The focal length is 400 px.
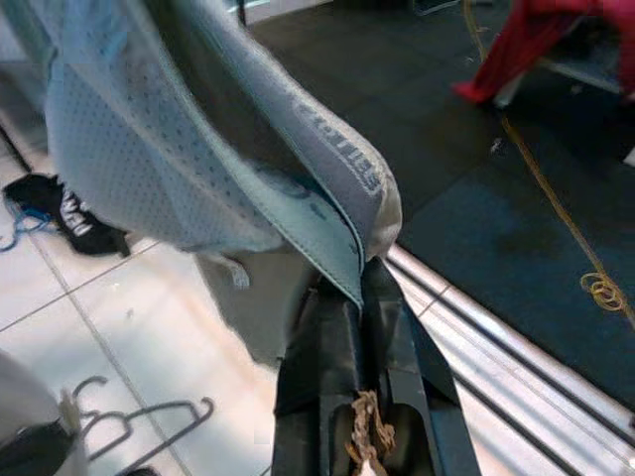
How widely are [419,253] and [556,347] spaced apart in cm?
33.2

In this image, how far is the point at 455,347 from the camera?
0.80 meters

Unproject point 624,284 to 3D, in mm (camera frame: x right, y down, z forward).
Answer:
(686, 112, 891)

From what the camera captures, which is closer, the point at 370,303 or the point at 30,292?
the point at 370,303

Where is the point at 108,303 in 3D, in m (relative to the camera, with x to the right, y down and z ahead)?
(-0.453, 0.150, 0.851)

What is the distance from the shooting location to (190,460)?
2.181 ft

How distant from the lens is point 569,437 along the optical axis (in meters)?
0.70

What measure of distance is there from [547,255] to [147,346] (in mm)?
917

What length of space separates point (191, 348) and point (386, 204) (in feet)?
2.58

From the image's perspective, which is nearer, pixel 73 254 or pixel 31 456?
pixel 31 456

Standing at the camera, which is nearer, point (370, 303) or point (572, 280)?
point (370, 303)

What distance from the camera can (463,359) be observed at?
788 mm

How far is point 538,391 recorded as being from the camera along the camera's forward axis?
74.9cm

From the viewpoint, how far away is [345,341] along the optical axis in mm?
68

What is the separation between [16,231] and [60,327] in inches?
12.64

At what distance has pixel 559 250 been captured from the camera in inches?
37.48

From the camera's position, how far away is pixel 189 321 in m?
0.83

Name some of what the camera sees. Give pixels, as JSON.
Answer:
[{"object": "garment", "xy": [189, 140]}]
